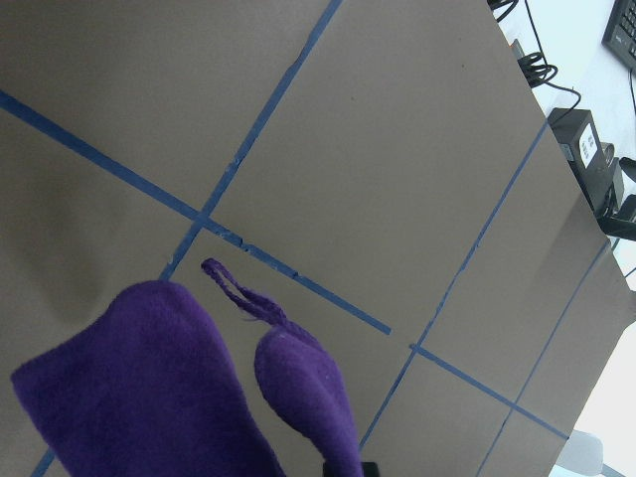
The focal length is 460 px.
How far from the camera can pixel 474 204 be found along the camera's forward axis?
2.168 feet

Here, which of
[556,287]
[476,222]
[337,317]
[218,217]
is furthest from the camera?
[556,287]

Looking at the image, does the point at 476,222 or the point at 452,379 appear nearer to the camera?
the point at 476,222

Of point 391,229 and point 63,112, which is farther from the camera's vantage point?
point 391,229

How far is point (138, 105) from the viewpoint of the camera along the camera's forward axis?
1.176 feet

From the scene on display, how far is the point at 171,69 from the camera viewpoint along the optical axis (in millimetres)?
365

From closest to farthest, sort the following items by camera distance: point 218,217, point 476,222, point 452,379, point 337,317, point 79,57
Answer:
point 79,57 → point 218,217 → point 337,317 → point 476,222 → point 452,379

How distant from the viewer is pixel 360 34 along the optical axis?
46.3 cm

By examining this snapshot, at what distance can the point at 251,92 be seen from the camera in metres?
0.41

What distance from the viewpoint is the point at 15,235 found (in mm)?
332

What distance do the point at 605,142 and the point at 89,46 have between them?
1.01 metres

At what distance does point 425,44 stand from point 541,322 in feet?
2.06

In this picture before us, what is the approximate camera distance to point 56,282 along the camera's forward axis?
0.36 meters

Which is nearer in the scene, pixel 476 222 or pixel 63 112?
pixel 63 112

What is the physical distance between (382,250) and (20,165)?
386 millimetres

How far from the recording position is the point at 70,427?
25.0 centimetres

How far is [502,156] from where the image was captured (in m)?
0.67

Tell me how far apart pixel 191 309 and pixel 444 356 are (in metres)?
0.55

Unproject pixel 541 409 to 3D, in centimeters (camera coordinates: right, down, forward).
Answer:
(50.1, 38.0, 103.8)

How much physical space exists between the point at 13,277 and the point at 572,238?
90.0 centimetres

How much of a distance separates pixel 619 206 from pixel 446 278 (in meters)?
0.78

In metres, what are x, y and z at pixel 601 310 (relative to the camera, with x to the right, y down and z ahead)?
(0.672, 0.165, 1.094)

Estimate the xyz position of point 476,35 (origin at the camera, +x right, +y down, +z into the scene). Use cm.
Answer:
(19.3, -25.2, 56.5)
